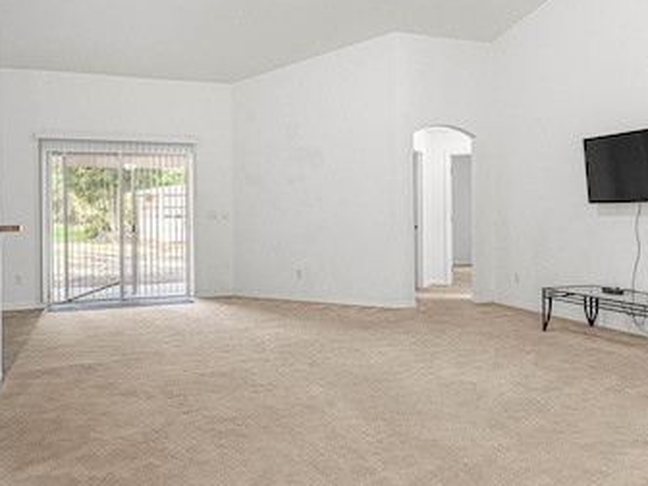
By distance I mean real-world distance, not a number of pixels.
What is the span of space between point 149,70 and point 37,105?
1379 millimetres

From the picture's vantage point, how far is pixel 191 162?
7.95 m

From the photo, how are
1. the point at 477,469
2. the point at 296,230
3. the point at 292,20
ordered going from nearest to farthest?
the point at 477,469
the point at 292,20
the point at 296,230

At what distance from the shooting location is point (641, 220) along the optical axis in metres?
5.55

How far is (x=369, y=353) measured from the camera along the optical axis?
4850 millimetres

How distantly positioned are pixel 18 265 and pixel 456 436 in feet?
19.3

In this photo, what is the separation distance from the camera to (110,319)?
6.41 m

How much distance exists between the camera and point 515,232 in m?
7.07

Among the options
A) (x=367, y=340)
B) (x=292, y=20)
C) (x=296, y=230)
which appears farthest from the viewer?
(x=296, y=230)

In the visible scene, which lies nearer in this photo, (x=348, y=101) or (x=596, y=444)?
(x=596, y=444)

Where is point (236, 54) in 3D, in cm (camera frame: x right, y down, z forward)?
(-102, -219, 707)

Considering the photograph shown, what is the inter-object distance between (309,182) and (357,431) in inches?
177

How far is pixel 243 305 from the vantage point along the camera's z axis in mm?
7278

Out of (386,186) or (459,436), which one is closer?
(459,436)

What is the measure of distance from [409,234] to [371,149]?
102 cm

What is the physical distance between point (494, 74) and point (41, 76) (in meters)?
5.34

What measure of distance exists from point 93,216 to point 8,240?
1.00m

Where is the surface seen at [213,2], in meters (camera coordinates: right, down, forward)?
(-1.08, -2.32, 5.84)

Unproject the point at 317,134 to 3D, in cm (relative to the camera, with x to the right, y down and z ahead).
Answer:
(-9, -129, 725)

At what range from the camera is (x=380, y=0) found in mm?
6018

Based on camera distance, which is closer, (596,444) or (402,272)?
(596,444)

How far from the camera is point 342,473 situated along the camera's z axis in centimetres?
267

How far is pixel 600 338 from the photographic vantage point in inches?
214
